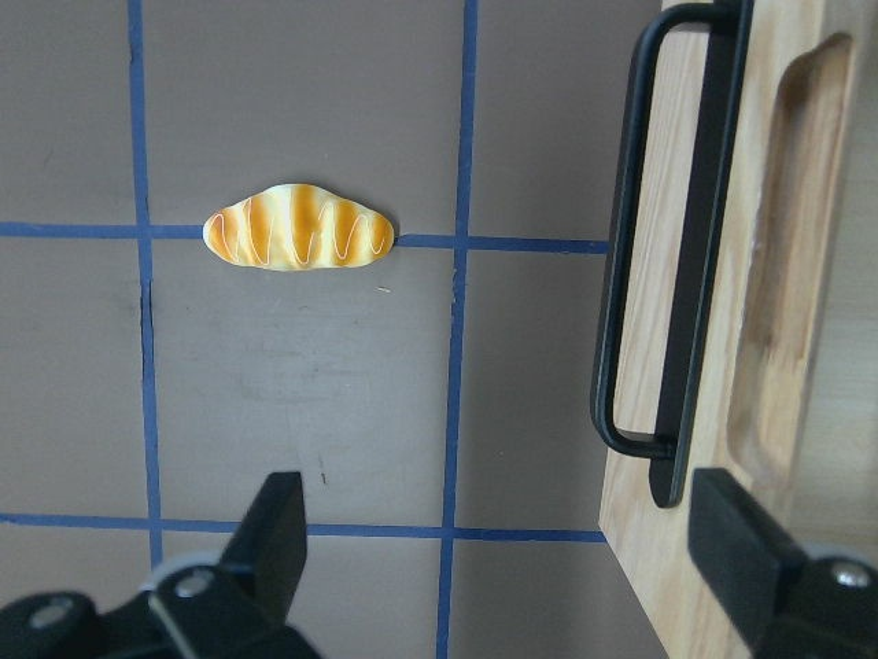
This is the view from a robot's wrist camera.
With respect to the gripper, is the handle at (626, 275) located on the left or on the right?
right
After going 220 mm forward, am I still short of the handle at (626, 275)? Reply YES or NO.
NO
The handle at (626, 275): does the gripper go up or down in its camera picture to point straight at it?
up
